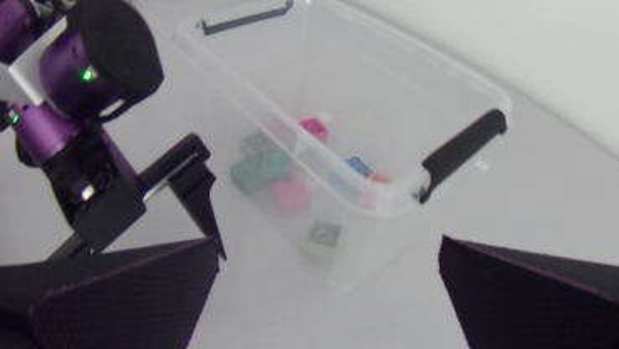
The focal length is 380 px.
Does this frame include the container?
Yes
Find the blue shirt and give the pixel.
Not in this picture
